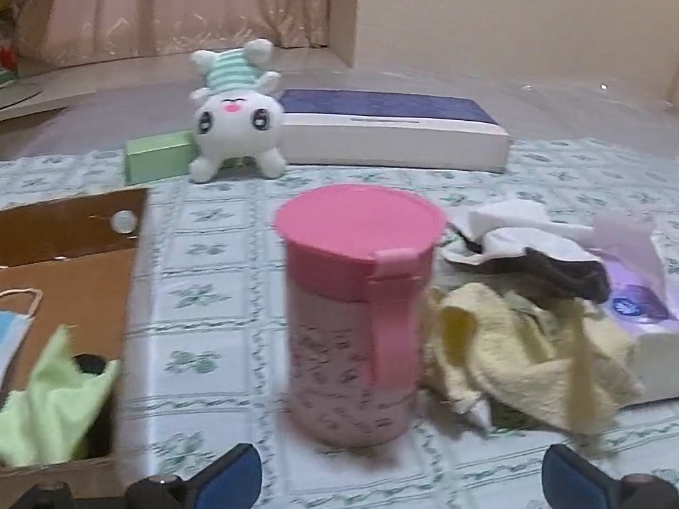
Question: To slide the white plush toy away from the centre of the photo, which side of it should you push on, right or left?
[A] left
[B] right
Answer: B

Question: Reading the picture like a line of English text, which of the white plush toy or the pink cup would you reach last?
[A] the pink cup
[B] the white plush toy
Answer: A

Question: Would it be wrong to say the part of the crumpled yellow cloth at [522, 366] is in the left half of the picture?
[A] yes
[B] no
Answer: A

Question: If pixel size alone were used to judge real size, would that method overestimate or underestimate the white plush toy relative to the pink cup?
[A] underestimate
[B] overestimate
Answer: A

